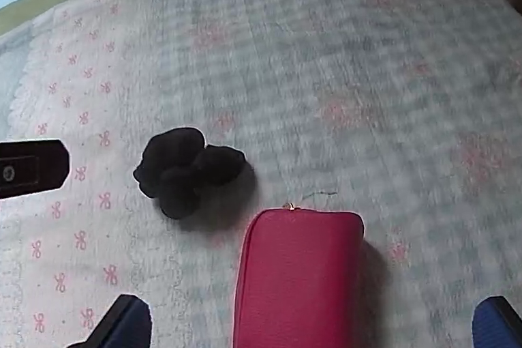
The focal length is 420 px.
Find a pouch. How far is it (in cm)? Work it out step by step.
Pixel: (298, 293)
Endpoints: (234, 295), (356, 302)
Size in the image = sqrt((356 - 234)^2 + (302 - 295)^2) = 122 px
Actual size ≈ 6.8 cm
Distance from the camera = focal length * actual size / size in the image = 420 * 6.8 / 122 = 23.4 cm
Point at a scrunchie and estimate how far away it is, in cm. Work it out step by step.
Pixel: (191, 179)
Endpoints: (162, 133), (204, 189)
Size in the image = sqrt((204 - 162)^2 + (189 - 133)^2) = 70 px
Actual size ≈ 4.9 cm
Distance from the camera = focal length * actual size / size in the image = 420 * 4.9 / 70 = 29.4 cm
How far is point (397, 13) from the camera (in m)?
0.364
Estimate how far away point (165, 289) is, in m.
0.270
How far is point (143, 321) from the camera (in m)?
0.111
